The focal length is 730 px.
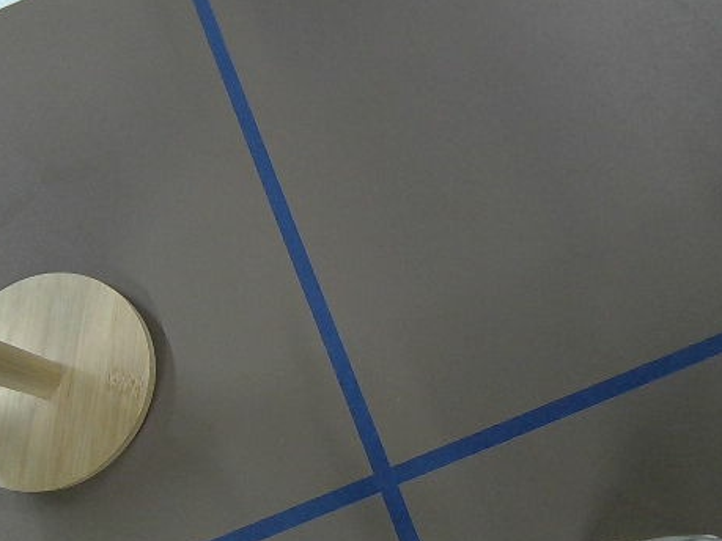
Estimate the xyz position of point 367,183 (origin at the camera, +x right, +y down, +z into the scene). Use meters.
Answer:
(0.004, -0.053, 0.450)

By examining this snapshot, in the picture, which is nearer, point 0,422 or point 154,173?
point 0,422

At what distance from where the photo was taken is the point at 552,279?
1.371 ft

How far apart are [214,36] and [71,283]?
0.189 m

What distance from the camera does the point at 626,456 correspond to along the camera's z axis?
1.259ft

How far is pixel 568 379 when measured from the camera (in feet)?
1.310

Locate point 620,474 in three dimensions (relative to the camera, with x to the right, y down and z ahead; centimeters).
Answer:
(13.7, 10.7, 38.1)

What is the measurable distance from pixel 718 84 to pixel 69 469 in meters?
0.440

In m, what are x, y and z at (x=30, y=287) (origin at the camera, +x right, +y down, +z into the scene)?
(-0.200, 0.010, 0.443)

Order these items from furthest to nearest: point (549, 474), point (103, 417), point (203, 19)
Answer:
point (203, 19) → point (103, 417) → point (549, 474)

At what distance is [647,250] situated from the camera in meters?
0.417

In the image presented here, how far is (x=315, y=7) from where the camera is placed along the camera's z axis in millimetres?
494

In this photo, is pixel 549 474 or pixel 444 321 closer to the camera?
pixel 549 474

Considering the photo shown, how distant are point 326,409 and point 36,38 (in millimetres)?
330

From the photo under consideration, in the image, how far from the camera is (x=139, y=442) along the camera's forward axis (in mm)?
416

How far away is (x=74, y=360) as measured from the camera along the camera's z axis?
0.424 meters

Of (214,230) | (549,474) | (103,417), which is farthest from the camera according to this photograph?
(214,230)

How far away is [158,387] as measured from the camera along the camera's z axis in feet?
1.394

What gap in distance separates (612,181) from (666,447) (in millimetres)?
154

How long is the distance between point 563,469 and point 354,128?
238 millimetres

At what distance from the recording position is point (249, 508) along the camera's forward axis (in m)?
0.398

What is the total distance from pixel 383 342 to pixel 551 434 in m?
0.105

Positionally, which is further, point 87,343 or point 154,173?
point 154,173
